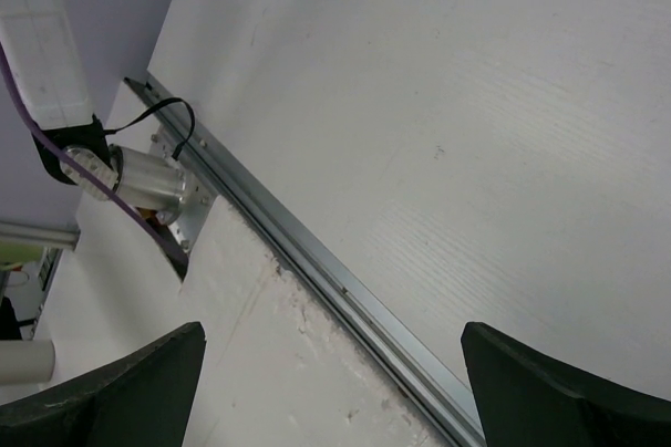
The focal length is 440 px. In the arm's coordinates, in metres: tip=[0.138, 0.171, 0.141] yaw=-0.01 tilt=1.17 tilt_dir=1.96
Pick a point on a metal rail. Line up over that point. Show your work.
Metal rail: pixel (444, 399)
Going straight down, the gripper lands at: (506, 334)
Offset right in the picture ≈ -0.045 m
Offset up in the picture ≈ -0.042 m
Picture right, in the arm's axes = (cos(yaw), sin(yaw)) = (cos(-0.01), sin(-0.01)) = (1.000, -0.010)
Picture up, in the arm's axes = (-sin(yaw), cos(yaw)) = (0.010, 1.000)
Move = offset right × picture right + offset up × picture up = -0.045 × (1.000, -0.010) + (-0.042) × (0.010, 1.000) = (-0.045, -0.042) m
Goal = tip + move = (0.138, 0.171) + (-0.045, -0.042) = (0.093, 0.129) m
Distance to move = √((-0.045)² + (-0.042)²) = 0.062 m
Already lined up (within 0.02 m)? 0.062 ≥ 0.02, so no
